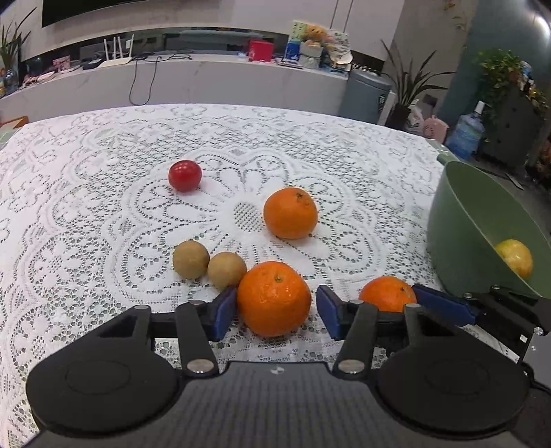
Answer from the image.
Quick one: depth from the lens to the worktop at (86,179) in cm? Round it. 22 cm
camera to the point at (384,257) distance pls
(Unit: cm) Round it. 23 cm
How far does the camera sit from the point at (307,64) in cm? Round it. 135 cm
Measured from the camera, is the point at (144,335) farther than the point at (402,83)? no
